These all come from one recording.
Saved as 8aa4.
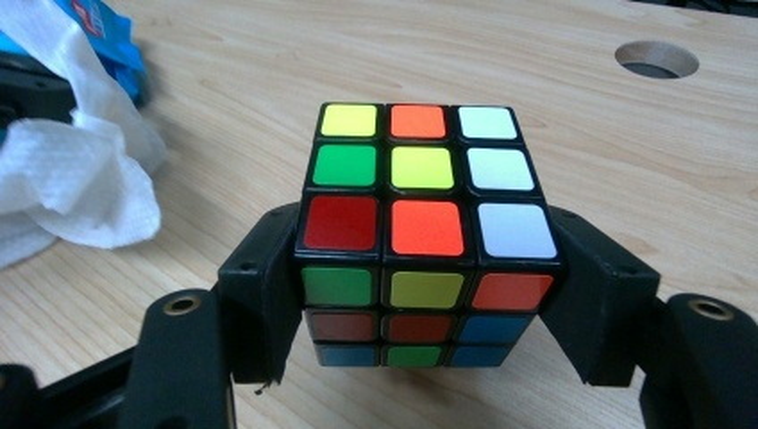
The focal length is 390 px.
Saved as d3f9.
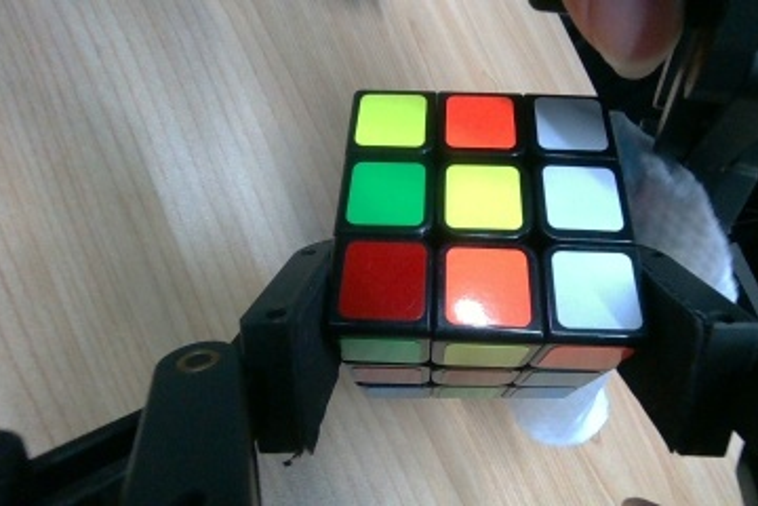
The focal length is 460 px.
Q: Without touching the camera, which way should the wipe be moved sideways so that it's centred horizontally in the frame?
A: left
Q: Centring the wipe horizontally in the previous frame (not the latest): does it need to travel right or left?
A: right
